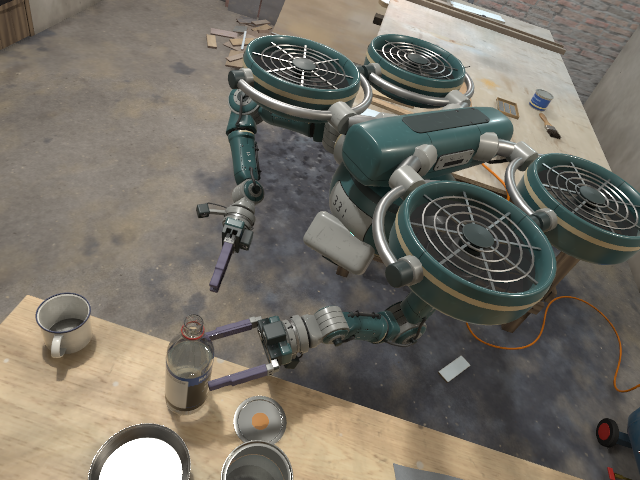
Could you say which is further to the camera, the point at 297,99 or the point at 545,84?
the point at 545,84

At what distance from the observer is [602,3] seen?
3910mm

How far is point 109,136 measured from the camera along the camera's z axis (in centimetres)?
273.4

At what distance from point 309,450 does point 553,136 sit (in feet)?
6.529

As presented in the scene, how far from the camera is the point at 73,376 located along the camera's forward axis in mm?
857

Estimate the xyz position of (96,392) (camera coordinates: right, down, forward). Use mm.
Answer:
(-399, 272, 847)

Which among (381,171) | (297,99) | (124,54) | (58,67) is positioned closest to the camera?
(381,171)

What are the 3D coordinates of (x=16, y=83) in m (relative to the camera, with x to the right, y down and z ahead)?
(-1.839, -0.948, 2.872)

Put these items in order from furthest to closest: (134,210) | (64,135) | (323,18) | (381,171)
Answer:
(323,18) > (64,135) > (134,210) > (381,171)

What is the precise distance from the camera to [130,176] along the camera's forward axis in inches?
100.12

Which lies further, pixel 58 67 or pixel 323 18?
pixel 323 18

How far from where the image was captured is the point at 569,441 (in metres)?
2.047

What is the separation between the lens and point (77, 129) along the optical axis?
8.888ft

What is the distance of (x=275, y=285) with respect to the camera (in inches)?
88.93

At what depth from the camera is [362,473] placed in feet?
2.821

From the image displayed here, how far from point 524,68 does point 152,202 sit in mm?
2299

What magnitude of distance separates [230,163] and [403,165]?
7.118ft

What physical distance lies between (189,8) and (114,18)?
0.738 metres

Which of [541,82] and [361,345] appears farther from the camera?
[541,82]

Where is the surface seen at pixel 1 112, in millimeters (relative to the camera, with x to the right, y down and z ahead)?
(-1783, -714, 2654)

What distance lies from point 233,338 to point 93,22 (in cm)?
298.5

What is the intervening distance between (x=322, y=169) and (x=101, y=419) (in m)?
2.356

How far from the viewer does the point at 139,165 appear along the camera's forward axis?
2622 millimetres
